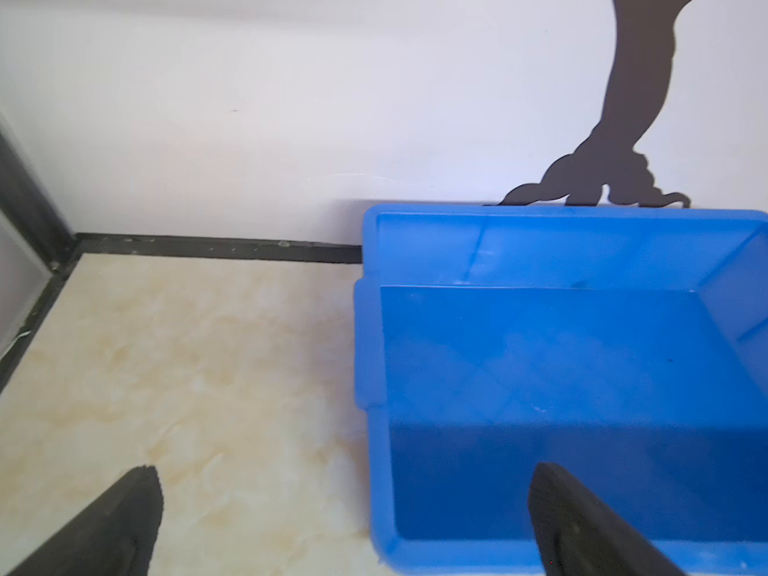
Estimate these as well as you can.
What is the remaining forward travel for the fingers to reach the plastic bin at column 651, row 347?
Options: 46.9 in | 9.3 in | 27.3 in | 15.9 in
9.3 in
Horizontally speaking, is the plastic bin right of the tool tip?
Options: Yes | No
Yes
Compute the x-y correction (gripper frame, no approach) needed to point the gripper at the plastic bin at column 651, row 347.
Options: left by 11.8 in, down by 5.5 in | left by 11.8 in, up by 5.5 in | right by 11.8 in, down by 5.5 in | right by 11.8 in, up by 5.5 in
right by 11.8 in, down by 5.5 in
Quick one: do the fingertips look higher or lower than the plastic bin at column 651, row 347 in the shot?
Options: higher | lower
lower
